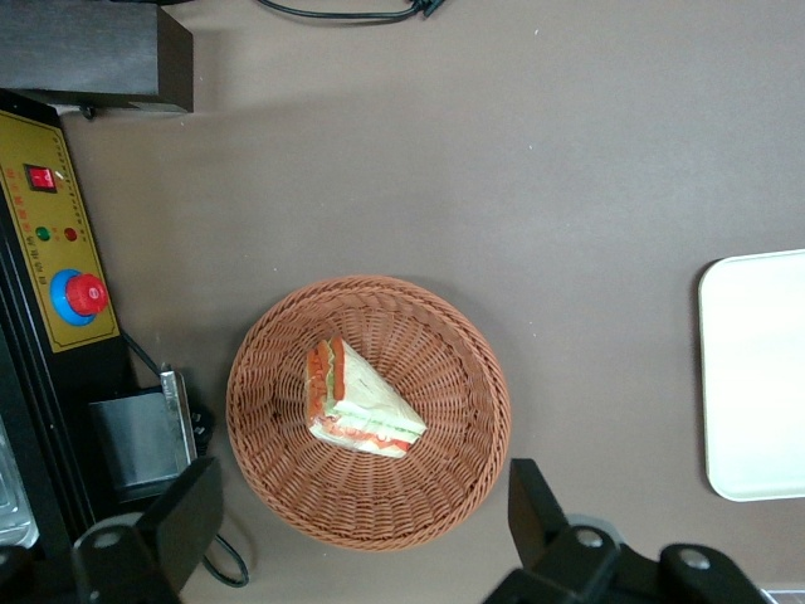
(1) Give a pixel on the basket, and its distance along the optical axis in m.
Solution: (271, 417), 0.547 m
